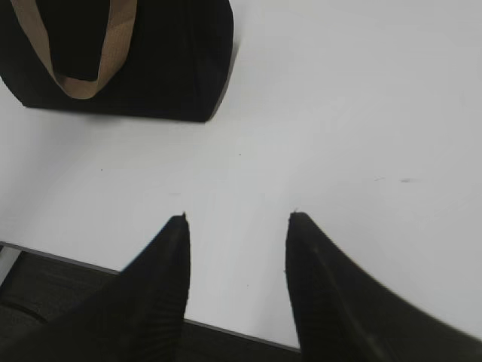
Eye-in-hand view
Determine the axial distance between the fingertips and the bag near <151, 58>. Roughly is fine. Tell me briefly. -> The bag near <151, 58> lies ahead of the gripper tips, along the gripper axis, by 27cm.
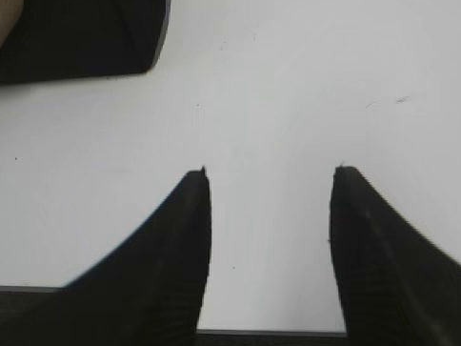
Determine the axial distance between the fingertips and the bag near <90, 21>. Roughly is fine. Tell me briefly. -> The bag near <90, 21> lies ahead of the gripper tips, along the gripper axis, by 26cm.
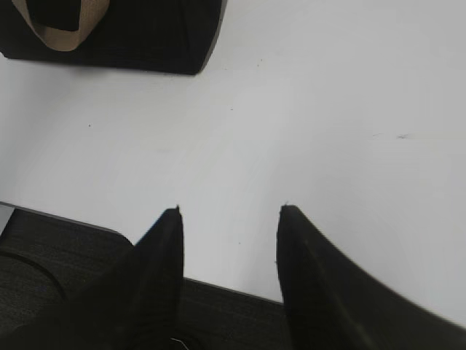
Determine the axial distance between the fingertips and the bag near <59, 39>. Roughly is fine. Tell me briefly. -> The bag near <59, 39> lies ahead of the gripper tips, along the gripper axis, by 28cm.
